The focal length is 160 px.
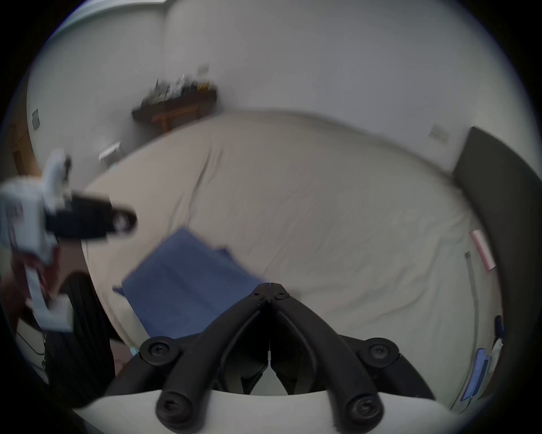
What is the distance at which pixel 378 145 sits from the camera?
69.6 cm

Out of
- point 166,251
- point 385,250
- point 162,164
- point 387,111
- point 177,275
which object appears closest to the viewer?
point 177,275

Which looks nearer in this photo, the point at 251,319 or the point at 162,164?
the point at 251,319

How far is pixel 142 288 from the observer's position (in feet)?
0.626

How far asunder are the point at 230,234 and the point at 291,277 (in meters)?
0.135

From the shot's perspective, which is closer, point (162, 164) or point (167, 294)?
point (167, 294)

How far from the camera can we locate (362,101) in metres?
0.823

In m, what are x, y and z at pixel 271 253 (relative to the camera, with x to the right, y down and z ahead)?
(0.001, 0.061, 0.266)

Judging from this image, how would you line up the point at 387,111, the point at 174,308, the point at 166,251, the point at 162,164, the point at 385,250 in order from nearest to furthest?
1. the point at 174,308
2. the point at 166,251
3. the point at 385,250
4. the point at 162,164
5. the point at 387,111

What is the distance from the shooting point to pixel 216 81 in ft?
3.868

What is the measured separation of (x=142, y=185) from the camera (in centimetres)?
39.7

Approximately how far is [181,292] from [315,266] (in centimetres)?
21.7

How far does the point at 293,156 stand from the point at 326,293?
0.429 m

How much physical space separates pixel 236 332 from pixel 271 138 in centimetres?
67.4

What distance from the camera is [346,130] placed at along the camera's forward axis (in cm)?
79.3

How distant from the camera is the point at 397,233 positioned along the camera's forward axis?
0.297 metres

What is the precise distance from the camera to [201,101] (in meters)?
1.133

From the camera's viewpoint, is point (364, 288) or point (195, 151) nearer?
point (364, 288)

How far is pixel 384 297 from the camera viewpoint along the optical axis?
0.672 ft

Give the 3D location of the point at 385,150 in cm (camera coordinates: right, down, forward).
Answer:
(60.6, -35.4, 65.7)

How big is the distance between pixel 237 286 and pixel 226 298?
0.024 metres

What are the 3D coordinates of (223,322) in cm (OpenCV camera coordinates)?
(-2.2, 5.0, 6.3)

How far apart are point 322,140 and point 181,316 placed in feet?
2.488
